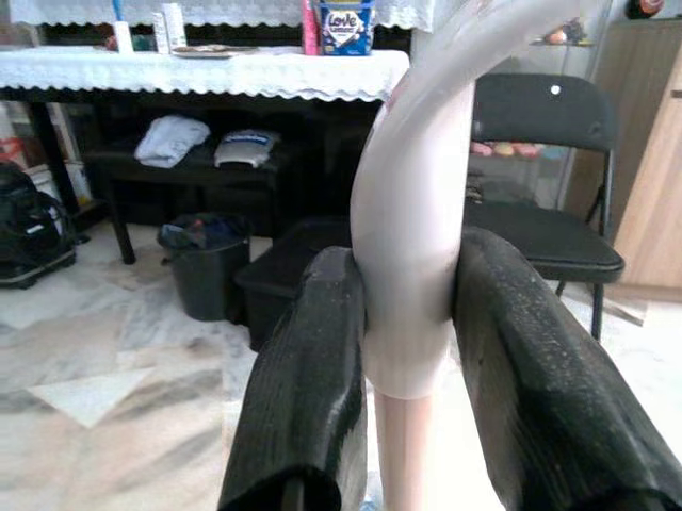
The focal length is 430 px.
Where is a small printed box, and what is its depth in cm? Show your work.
Pixel: (346, 21)
Edge pixels: (321, 28), (373, 28)
Size in pixels = 373 - 321 = 52 px
Physical size ≈ 14.5 cm
Distance from the camera = focal length × physical size / size in pixels = 430 × 14.5 / 52 = 119.9 cm
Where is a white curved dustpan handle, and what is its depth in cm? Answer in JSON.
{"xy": [408, 188], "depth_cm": 7.6}
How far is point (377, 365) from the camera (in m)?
0.101
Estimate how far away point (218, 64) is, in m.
1.230
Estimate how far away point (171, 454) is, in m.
0.913
